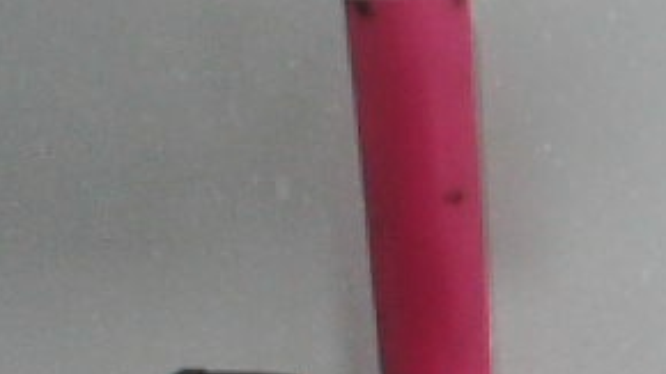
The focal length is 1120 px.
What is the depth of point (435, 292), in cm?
14.3
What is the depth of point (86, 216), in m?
0.155
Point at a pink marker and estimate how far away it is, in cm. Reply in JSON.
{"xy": [412, 42], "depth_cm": 13.4}
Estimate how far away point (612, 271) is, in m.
0.161
